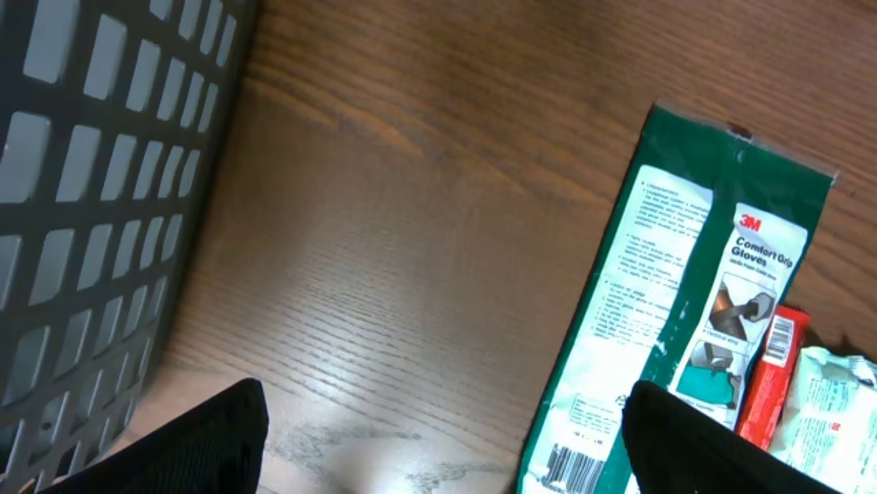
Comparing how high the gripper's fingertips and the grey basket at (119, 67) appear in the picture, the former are lower.
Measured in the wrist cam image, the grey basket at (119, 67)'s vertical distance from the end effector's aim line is 6.1cm up.
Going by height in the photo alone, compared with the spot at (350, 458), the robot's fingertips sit higher.
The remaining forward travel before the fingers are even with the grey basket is 9.3cm.
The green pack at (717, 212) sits 27.3cm from the gripper's fingertips.
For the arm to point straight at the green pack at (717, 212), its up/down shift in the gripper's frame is 3.5cm down.
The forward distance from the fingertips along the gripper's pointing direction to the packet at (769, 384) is 16.0cm.
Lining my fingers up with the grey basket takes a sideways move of 11.1cm to the left.
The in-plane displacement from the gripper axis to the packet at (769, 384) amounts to 22.5cm to the right and 14.5cm down.
